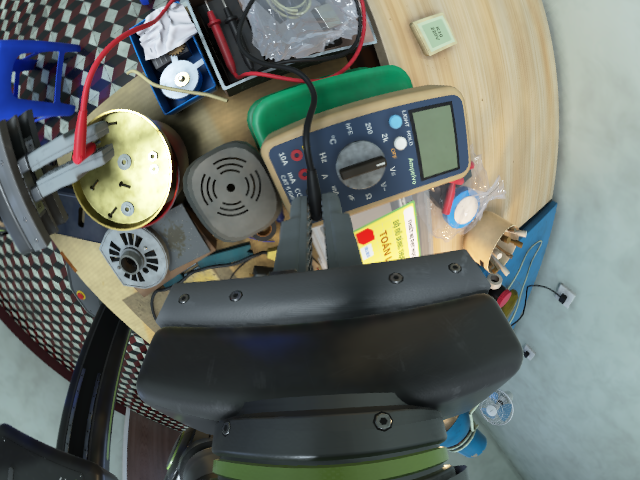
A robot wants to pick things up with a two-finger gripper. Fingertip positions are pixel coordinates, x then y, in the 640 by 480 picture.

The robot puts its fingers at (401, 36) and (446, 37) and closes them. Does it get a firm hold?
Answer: No

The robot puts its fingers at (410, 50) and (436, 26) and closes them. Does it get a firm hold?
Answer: No

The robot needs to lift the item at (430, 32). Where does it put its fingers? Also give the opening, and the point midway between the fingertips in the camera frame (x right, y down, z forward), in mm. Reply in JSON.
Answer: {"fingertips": [[420, 11], [442, 56]], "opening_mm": 73, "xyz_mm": [153, -281, 223]}

